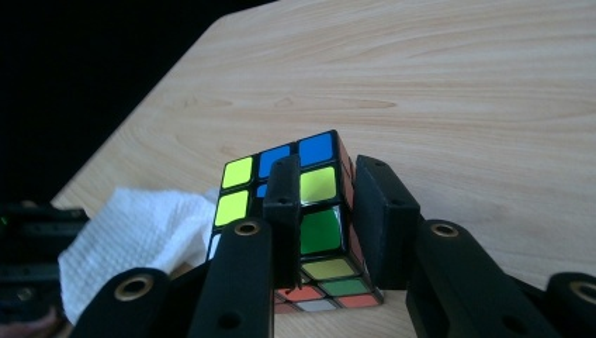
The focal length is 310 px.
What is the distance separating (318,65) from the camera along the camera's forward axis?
0.276 meters

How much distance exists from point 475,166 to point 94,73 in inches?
24.17

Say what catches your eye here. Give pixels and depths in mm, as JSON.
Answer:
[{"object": "cube", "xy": [319, 233], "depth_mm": 91}]

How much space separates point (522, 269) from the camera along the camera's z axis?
11.5cm

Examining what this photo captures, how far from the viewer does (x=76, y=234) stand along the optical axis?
0.642ft

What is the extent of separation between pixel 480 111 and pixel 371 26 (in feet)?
0.478

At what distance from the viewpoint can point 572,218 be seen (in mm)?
116

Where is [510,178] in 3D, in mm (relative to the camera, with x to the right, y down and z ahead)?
(96, 4, 136)

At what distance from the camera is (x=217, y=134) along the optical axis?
29.4cm

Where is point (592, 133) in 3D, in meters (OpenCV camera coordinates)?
(0.127, -0.015, 0.131)

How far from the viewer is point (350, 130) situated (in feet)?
0.675

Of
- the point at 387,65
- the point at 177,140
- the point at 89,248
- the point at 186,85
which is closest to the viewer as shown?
the point at 89,248

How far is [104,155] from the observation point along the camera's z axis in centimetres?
42.3

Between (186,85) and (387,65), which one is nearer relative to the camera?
(387,65)

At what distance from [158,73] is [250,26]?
285 millimetres

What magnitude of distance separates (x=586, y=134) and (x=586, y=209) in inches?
1.45

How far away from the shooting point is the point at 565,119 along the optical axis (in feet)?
0.457

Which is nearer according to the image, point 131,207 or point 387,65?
point 131,207
